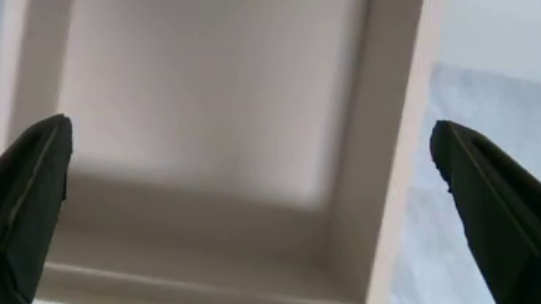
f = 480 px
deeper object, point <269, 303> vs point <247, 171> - Point <247, 171>.
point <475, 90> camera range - 99.2 centimeters.
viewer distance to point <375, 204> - 47.4 centimeters.
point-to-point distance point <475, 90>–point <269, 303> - 73.7 centimeters.
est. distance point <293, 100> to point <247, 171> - 9.6 centimeters.
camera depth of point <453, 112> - 98.5 centimeters.
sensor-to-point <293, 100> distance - 55.6 centimeters.
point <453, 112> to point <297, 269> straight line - 59.0 centimeters.
